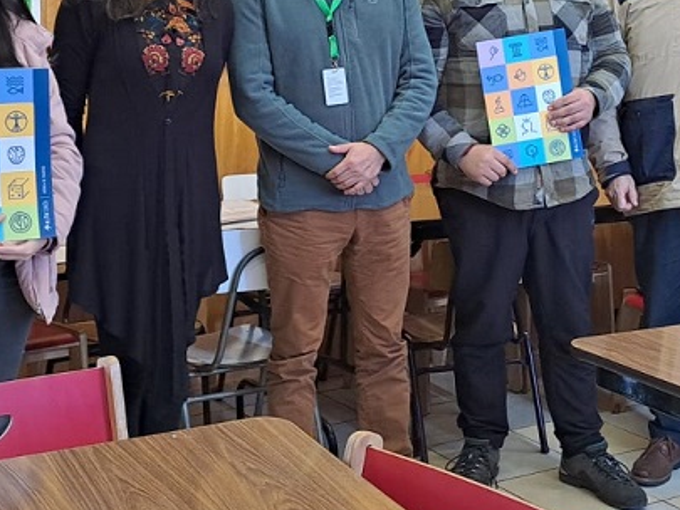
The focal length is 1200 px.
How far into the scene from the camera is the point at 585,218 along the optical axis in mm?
3217

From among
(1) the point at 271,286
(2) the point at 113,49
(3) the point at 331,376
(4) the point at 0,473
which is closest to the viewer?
(4) the point at 0,473

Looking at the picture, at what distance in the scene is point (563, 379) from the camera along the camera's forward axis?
3.27m

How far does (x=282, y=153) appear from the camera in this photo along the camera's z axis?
9.52ft

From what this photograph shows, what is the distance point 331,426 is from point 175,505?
8.23ft

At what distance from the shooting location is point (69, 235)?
2.71 m

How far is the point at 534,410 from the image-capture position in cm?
402

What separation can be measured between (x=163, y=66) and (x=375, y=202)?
0.67 meters

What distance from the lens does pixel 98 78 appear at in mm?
2579

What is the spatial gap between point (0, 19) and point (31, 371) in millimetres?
1542

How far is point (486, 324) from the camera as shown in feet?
10.5

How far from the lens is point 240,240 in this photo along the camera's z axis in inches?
124

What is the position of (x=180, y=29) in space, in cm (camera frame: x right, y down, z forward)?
(-35, -49, 259)

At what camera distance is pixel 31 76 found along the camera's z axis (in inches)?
89.8

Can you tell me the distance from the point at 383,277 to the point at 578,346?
1.02m

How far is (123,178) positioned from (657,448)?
177cm

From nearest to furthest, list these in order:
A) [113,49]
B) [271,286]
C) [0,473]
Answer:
[0,473], [113,49], [271,286]

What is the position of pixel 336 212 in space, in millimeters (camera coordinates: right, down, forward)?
(-8, -107, 2934)

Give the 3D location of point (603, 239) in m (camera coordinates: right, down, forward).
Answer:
(1.09, -0.07, 4.97)

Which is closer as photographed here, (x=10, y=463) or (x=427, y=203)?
(x=10, y=463)

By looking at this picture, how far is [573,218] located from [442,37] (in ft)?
1.96

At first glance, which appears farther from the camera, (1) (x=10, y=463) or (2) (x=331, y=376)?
(2) (x=331, y=376)

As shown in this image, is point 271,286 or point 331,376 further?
point 331,376
